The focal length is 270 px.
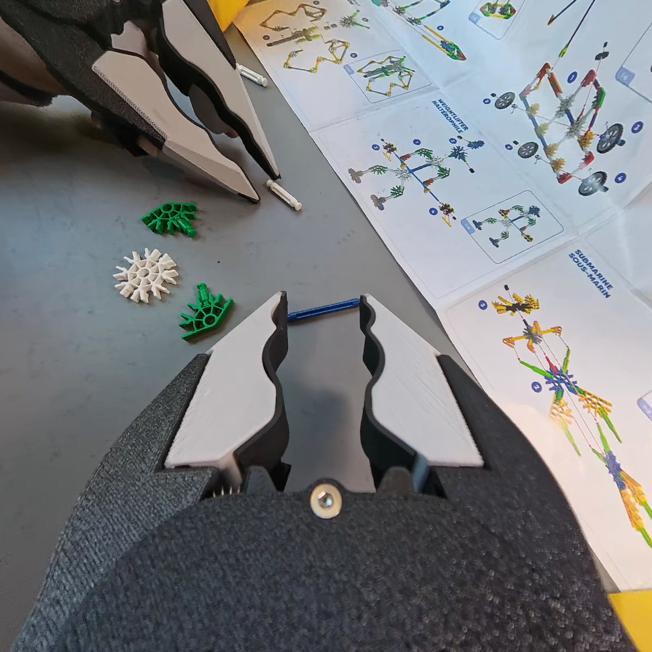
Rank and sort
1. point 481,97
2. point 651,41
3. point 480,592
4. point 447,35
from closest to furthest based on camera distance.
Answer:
point 480,592 → point 651,41 → point 481,97 → point 447,35

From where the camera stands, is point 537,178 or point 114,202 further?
point 537,178

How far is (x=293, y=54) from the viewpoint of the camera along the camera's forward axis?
26.6 centimetres

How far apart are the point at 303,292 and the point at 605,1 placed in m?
0.29

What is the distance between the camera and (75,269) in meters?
0.18

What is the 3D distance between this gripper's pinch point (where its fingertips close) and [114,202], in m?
0.18

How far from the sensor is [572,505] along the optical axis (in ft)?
0.51

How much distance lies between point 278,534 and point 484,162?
0.30m

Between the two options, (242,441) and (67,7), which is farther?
(67,7)

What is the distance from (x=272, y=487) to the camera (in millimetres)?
58

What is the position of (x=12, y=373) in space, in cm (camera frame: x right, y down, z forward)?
(-18.4, 2.8, 16.0)

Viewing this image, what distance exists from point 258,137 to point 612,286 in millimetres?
280

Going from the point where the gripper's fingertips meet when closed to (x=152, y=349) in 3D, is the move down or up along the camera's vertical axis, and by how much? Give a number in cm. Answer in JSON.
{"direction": "down", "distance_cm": 2.9}

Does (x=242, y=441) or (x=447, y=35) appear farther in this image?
(x=447, y=35)

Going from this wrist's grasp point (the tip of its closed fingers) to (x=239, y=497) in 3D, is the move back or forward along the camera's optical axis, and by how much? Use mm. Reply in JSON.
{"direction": "back", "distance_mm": 100}

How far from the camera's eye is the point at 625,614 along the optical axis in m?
0.13

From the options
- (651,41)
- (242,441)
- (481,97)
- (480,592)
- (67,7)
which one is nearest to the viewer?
(480,592)

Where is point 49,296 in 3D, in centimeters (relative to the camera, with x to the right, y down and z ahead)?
(-17.9, -1.9, 17.7)

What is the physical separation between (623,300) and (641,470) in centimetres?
11.5

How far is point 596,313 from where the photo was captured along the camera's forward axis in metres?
0.20

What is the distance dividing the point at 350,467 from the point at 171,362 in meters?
0.12

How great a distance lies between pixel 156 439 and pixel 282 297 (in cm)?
8.1

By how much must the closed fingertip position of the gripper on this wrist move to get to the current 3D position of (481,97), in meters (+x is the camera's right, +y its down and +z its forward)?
(0.147, -0.201, 0.106)

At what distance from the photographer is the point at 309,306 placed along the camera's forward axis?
7.33 inches

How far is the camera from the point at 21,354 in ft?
0.54

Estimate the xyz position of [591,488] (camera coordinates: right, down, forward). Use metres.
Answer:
(0.154, 0.094, 0.159)

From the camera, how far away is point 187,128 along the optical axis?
166 millimetres
